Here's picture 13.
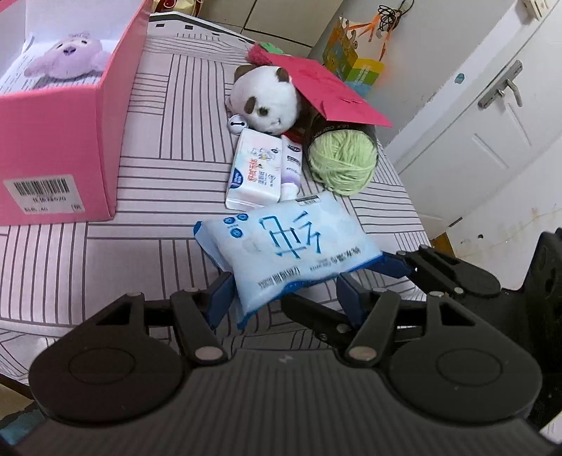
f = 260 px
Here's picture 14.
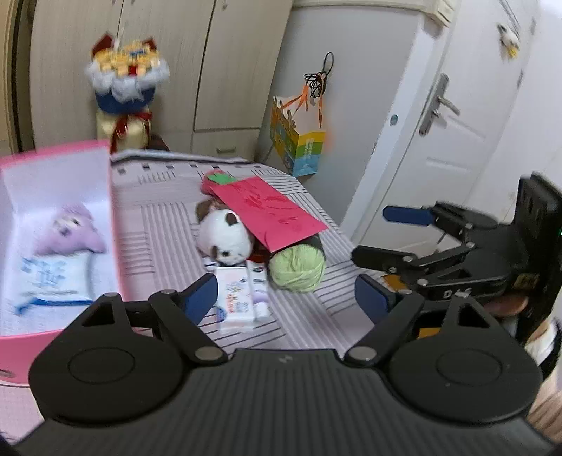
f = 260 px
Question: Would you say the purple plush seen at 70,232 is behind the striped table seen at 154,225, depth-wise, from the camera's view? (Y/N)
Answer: N

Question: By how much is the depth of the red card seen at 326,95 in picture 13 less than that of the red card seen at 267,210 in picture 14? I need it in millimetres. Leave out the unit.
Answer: 118

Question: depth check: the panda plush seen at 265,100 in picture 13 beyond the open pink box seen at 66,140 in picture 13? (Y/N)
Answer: Y

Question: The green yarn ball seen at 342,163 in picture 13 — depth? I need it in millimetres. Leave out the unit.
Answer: 251

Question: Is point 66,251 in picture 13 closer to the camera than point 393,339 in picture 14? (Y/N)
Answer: N

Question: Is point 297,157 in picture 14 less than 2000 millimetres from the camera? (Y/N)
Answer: Y

